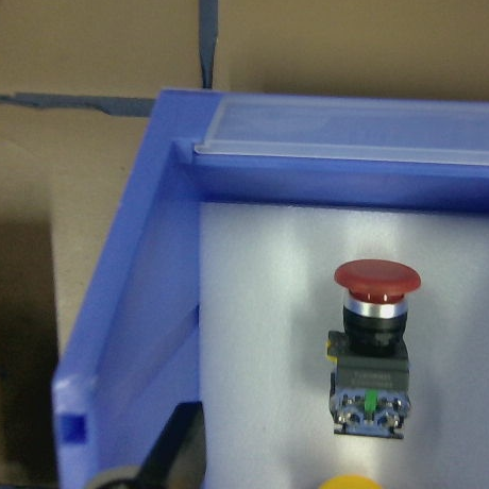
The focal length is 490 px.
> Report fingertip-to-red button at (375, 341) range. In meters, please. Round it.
0.06
